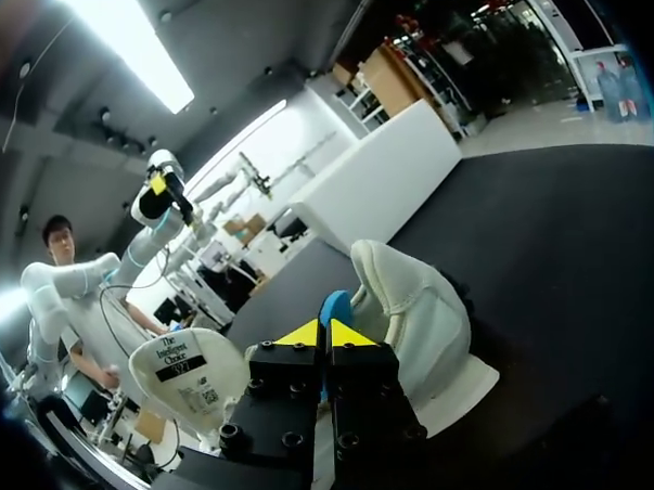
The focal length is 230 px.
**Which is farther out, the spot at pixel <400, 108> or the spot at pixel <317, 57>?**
spot at pixel <317, 57>

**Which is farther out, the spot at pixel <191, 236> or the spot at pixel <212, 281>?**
spot at pixel <212, 281>

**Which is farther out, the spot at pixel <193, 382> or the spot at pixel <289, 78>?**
spot at pixel <289, 78>

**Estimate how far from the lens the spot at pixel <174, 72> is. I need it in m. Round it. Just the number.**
1.2

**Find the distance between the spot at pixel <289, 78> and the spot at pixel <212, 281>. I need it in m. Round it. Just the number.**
4.5

